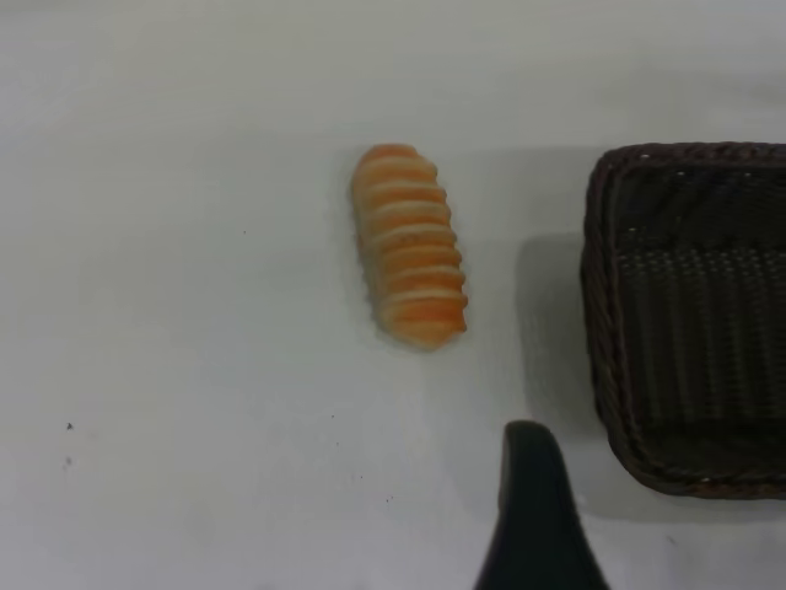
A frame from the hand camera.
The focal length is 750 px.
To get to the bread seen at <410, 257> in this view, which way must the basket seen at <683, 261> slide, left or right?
left
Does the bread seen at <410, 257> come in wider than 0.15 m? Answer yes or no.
no
